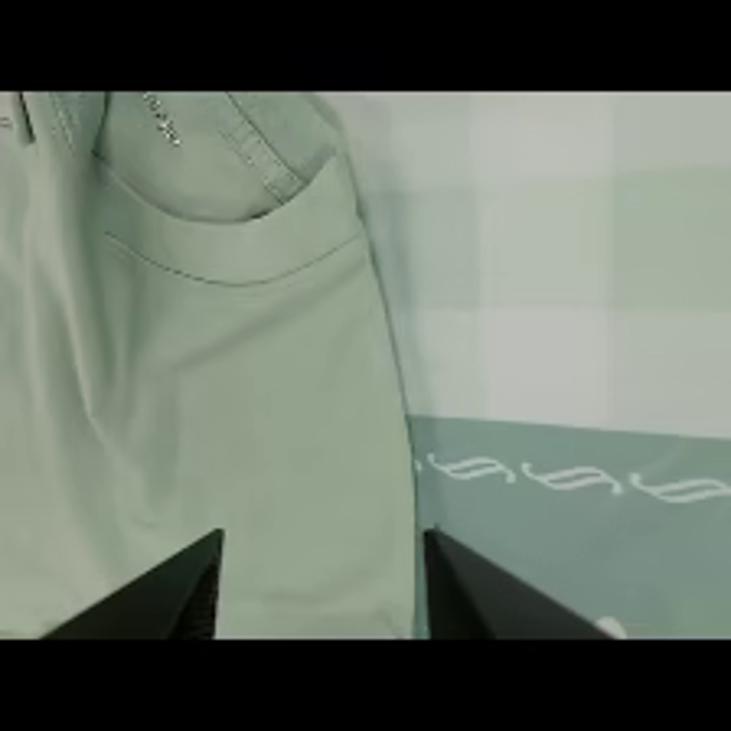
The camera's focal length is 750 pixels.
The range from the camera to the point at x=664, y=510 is 23.8 centimetres.
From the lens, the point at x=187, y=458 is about 34.2 centimetres away.
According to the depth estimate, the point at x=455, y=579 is 16.6 centimetres from the camera.
